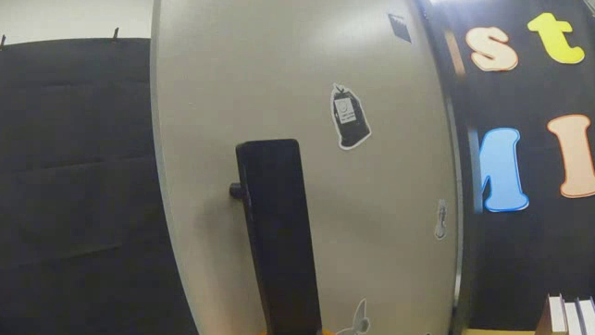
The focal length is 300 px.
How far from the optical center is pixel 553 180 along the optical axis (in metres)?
0.728

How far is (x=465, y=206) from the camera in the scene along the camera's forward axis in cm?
36.2

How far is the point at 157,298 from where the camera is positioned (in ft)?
3.329

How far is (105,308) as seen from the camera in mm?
867

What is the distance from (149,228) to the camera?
1.073 meters

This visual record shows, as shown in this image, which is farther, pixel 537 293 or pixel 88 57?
pixel 88 57

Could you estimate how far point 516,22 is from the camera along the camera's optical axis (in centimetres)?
81.5

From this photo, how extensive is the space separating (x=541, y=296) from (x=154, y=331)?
148.8 cm

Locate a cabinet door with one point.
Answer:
(302, 90)

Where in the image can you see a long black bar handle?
(278, 256)

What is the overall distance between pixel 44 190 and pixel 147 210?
1.439 feet

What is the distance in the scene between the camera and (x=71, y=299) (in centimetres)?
78.9

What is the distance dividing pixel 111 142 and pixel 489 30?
1541 mm

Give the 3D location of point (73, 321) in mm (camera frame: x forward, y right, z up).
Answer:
(763, -859, -625)

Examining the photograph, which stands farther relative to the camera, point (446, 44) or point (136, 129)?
point (136, 129)

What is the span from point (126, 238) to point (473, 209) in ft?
3.690

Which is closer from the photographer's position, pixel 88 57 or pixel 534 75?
pixel 534 75

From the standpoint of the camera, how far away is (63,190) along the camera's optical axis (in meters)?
0.875

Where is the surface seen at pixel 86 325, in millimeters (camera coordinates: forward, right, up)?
(792, -817, -650)
